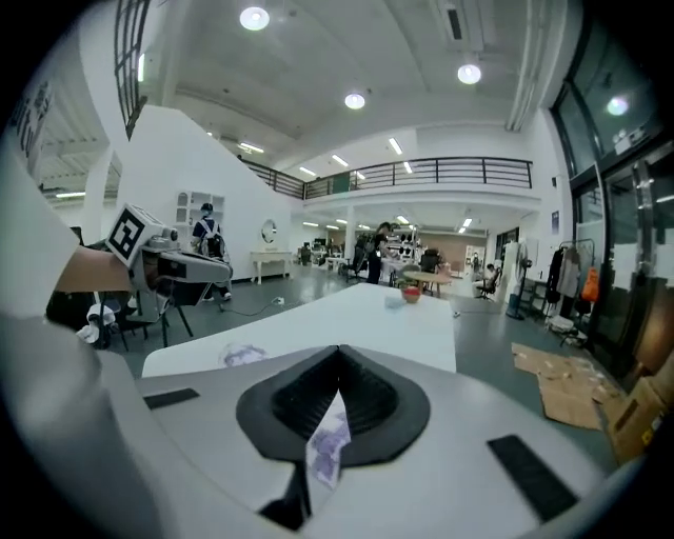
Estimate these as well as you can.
The range from the camera to point (402, 352) is 0.40 m.
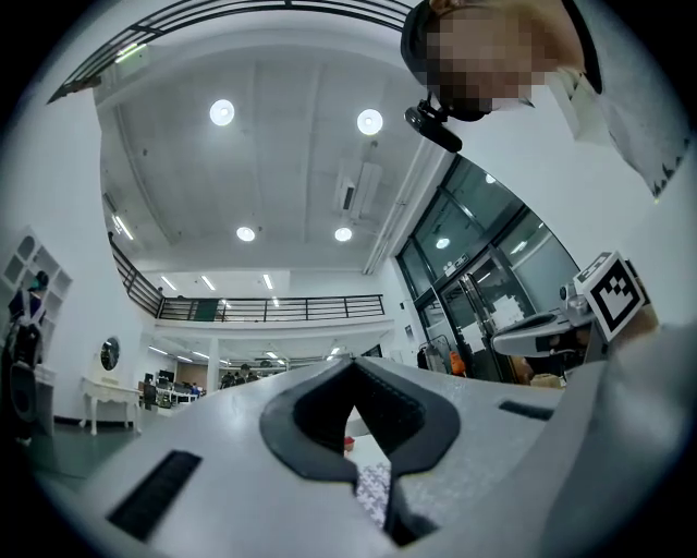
The range from the camera to point (475, 249) is 3.80 m.
